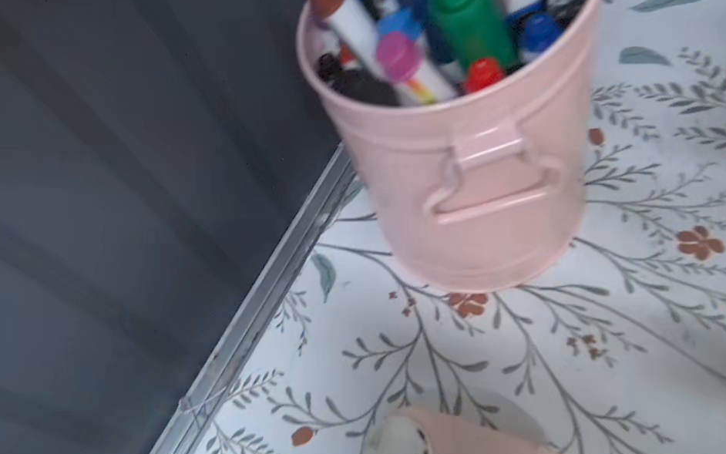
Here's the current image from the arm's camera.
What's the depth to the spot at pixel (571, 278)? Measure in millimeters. The depth is 234 millimeters.
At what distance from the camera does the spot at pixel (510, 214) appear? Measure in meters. 0.193 meters.
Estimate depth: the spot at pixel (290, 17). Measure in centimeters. Maybe 29.5 centimeters.
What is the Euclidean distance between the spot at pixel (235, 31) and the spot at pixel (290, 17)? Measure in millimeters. That's roughly 43 millimeters.
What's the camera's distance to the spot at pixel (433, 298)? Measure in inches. Approximately 9.7 inches.
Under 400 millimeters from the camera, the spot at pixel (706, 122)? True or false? True.
